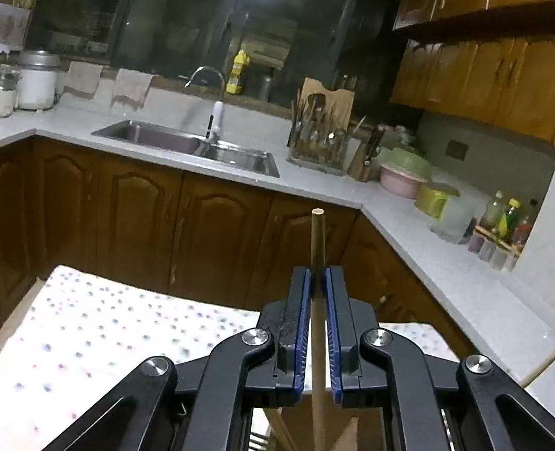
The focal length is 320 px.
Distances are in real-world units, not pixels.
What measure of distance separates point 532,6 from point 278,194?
1144 mm

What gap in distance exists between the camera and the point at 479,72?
0.974 meters

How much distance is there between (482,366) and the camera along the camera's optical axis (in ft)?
0.193

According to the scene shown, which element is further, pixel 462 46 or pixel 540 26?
pixel 462 46

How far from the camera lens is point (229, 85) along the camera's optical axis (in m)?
1.520

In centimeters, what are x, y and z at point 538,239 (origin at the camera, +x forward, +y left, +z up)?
(72.0, -75.1, -6.4)

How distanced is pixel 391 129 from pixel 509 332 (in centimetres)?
143.8

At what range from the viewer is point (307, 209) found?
1.270m

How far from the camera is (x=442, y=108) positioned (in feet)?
3.968

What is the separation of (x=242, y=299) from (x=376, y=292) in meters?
0.631

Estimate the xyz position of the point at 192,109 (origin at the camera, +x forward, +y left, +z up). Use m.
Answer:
(1.569, 0.452, 0.590)

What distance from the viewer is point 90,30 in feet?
4.799

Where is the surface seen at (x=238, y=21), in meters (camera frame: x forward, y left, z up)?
(1.552, 0.246, 1.125)

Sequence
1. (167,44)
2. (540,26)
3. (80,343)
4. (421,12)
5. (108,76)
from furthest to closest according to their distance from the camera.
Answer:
(167,44) → (108,76) → (421,12) → (540,26) → (80,343)

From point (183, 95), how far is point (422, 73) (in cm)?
124.2

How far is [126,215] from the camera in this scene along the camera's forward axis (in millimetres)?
1211

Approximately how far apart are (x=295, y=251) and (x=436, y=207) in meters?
0.643

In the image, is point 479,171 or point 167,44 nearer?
point 479,171

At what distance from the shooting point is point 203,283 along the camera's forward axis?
137.3 cm

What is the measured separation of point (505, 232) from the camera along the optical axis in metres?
1.000

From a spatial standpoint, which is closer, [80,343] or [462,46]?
[80,343]

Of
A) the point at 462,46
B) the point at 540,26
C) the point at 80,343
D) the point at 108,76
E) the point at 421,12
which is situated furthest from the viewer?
the point at 108,76

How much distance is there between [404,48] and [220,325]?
6.310 feet
